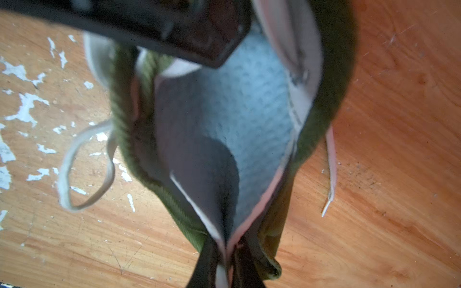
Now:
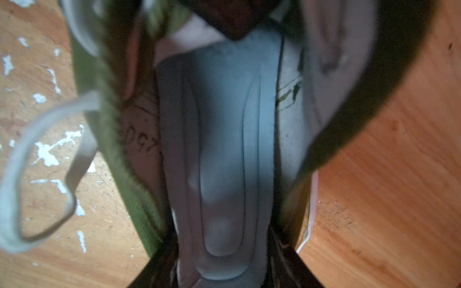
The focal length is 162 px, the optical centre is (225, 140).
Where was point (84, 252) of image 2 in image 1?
[134, 211]
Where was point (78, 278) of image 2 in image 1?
[131, 232]
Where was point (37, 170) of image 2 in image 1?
[93, 145]
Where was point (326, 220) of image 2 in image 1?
[347, 182]
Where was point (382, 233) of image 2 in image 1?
[409, 194]
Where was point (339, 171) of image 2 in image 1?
[359, 131]
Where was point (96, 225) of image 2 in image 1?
[141, 189]
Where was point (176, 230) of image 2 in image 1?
moved
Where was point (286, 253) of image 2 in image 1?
on the gripper
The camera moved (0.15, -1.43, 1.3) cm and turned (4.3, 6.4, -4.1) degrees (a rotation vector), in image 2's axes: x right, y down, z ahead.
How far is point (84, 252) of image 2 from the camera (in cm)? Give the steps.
Same point in image 1: (134, 211)
Lens distortion: small, but non-square pixels can throw off triangulation
Depth by eye ≈ 12.8 cm
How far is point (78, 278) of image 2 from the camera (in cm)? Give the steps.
Same point in image 1: (131, 232)
Lens distortion: small, but non-square pixels can throw off triangulation
Depth by eye ≈ 13.2 cm
